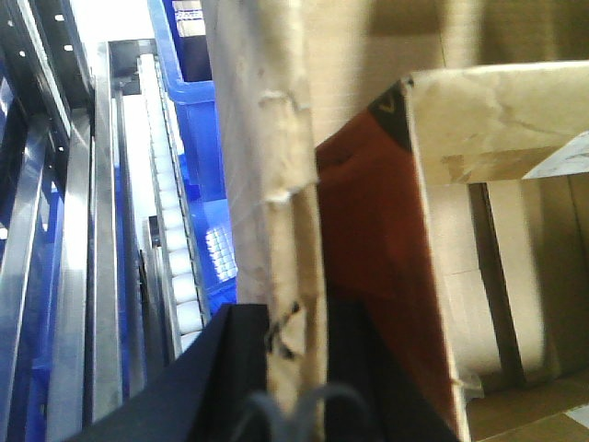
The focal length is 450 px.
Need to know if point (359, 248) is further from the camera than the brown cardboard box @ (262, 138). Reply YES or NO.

YES

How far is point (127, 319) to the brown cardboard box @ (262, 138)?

421 millimetres

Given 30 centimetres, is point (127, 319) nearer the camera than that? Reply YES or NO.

NO

